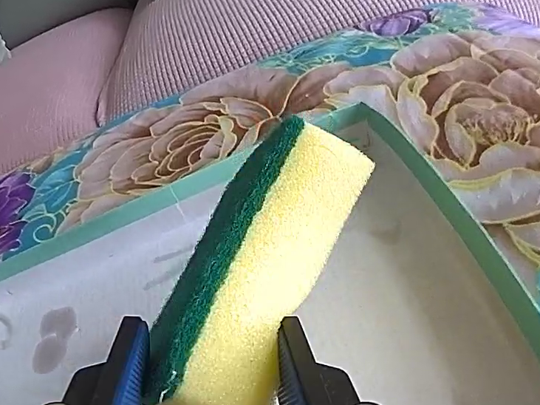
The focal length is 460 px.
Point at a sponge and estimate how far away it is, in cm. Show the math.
Location: (276, 223)
Opposite edges: (194, 250), (306, 297)
Size in the image = √((306 − 194)² + (297 − 250)²) = 121 px
True size ≈ 3.2 cm
Depth = focal length × true size / size in the image = 460 × 3.2 / 121 = 12.2 cm
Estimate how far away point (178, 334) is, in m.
0.107
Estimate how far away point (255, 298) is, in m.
0.111
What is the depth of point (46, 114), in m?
0.541
